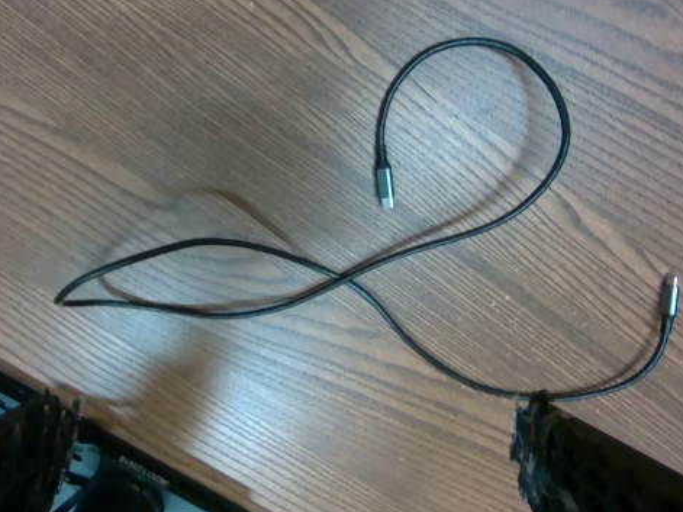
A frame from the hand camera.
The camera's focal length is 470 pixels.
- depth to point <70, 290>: 349 mm
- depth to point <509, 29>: 314 mm
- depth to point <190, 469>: 403 mm
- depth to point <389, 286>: 361 mm
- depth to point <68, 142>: 317 mm
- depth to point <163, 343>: 366 mm
